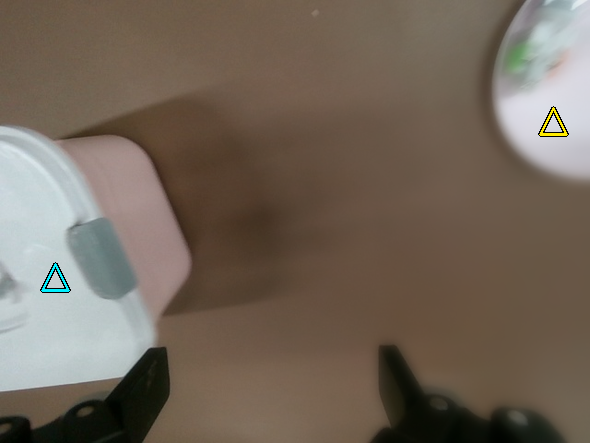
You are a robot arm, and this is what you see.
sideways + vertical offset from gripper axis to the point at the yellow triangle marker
24.3 cm right, 13.2 cm up
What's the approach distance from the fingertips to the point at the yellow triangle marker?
Approximately 16.8 cm
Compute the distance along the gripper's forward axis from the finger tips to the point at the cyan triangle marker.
Approximately 13.1 cm
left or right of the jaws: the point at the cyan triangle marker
Left
